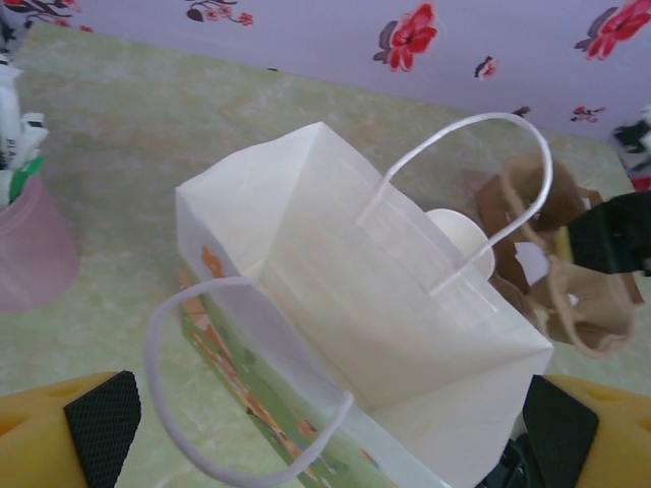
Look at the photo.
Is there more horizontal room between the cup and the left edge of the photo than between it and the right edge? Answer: no
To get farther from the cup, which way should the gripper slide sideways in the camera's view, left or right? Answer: right
